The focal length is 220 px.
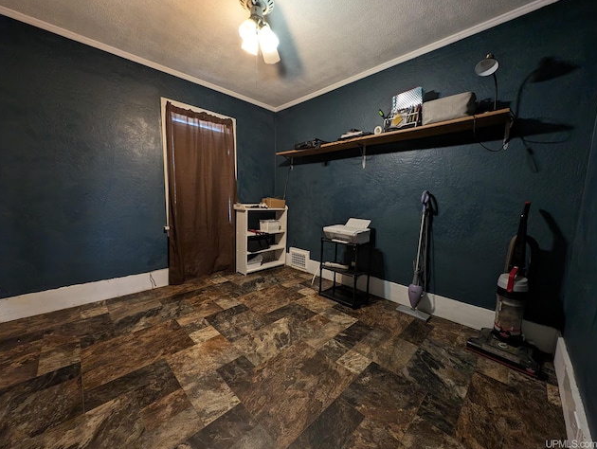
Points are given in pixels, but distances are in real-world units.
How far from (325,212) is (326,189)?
1.04ft

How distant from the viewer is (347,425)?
1061 millimetres

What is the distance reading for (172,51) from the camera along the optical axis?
222 cm

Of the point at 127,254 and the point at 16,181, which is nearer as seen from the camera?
the point at 16,181

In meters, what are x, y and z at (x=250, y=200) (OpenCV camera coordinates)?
(-0.77, -0.39, 3.46)

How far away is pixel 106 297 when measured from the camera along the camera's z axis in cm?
230

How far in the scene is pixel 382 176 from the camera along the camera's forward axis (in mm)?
2460

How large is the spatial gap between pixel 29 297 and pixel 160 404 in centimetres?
190

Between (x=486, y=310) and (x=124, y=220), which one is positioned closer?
(x=486, y=310)

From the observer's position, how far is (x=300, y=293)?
100 inches

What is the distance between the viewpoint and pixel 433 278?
7.04ft

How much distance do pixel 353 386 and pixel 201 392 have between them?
2.89 feet

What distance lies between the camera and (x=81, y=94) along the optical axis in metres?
2.08

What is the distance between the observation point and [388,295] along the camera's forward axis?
2442 mm

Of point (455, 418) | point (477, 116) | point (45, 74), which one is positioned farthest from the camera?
point (45, 74)

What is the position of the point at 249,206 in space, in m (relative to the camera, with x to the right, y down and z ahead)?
(-0.70, -0.25, 3.11)

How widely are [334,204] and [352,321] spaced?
1.50 m

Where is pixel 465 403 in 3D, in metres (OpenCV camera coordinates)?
(0.92, 0.98, 1.19)

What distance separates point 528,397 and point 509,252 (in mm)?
902

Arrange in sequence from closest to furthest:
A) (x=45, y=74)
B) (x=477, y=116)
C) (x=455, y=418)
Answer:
(x=455, y=418), (x=477, y=116), (x=45, y=74)

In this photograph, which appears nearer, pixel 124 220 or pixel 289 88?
pixel 124 220

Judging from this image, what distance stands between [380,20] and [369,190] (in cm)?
151

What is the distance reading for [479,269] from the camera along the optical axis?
190cm
